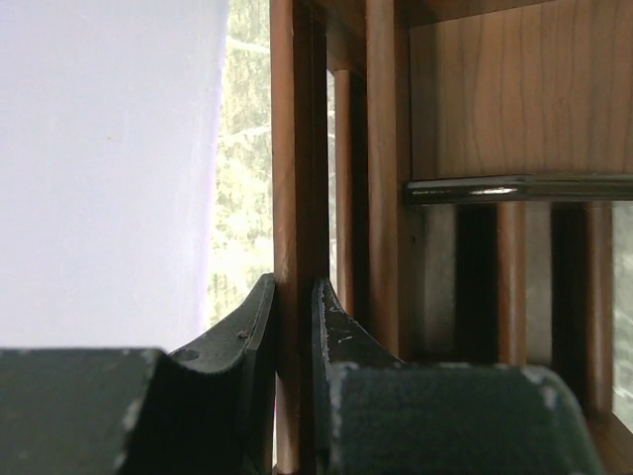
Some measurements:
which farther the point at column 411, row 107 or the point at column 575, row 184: The point at column 411, row 107.
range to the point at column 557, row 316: 19.5cm.
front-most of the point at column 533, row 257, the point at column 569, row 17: The point at column 569, row 17.
